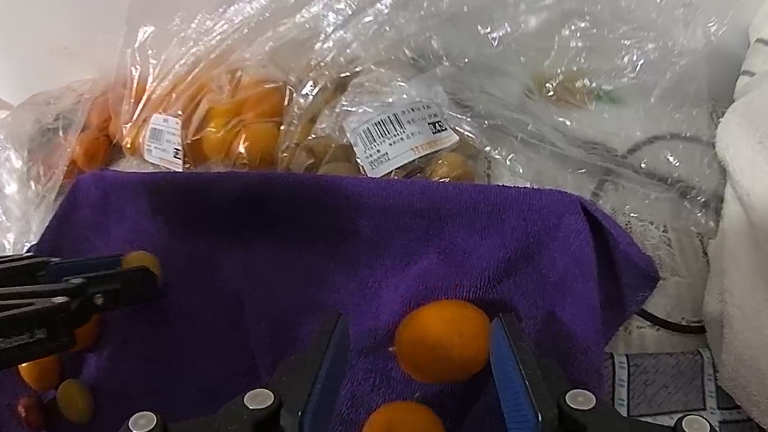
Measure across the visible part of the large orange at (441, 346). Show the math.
True size ~ 3.0 cm
Edge pixels: (441, 300), (441, 382)
Size in pixels = 382 - 300 = 82 px
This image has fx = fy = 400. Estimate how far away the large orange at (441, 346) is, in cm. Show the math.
Distance from the camera = focal length * true size / size in pixels = 400 * 3.0 / 82 = 14.6 cm
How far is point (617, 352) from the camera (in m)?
0.150
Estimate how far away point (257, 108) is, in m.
0.244
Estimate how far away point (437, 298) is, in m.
0.164
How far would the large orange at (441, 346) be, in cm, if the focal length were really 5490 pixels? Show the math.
Distance from the camera = focal length * true size / size in pixels = 5490 * 3.0 / 82 = 200.9 cm
